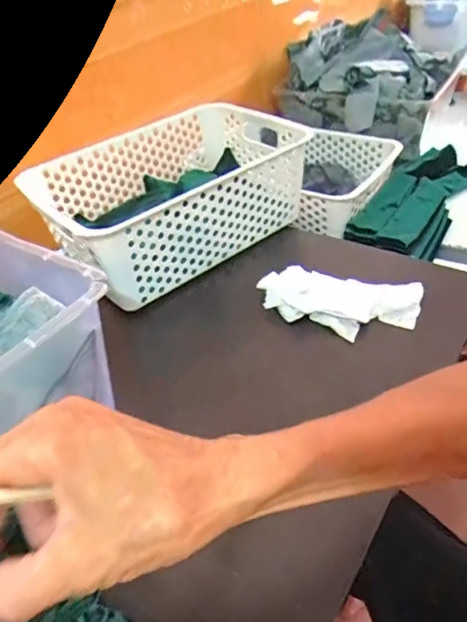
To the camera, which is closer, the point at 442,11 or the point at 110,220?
the point at 110,220

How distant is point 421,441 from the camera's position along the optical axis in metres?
0.231

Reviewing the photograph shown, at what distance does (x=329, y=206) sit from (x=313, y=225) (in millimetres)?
47

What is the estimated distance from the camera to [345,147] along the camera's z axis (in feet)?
2.720

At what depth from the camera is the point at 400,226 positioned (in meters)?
0.679

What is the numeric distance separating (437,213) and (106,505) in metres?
0.691

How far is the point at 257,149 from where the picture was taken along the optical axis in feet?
2.161

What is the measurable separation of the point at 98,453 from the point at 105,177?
0.513 metres

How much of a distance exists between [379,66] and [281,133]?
0.399 meters

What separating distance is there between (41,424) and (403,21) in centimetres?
180.2

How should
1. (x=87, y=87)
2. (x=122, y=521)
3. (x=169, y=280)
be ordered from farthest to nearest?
(x=87, y=87) > (x=169, y=280) > (x=122, y=521)

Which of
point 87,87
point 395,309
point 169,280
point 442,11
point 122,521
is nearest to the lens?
point 122,521

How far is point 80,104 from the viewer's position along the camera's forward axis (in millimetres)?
631

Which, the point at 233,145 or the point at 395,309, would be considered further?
the point at 233,145

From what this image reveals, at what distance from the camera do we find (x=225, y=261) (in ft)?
1.925

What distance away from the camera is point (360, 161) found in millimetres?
821

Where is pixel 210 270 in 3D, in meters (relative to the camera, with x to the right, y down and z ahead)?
(-0.028, -0.049, 0.579)

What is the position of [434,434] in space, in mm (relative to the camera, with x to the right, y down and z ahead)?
(98, 60, 232)

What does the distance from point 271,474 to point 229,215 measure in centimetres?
38.3

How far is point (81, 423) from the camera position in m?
0.189

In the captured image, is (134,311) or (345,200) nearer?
(134,311)

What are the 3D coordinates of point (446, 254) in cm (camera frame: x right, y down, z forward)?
(31.6, -8.4, 70.2)

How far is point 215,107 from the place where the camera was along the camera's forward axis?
0.675 meters
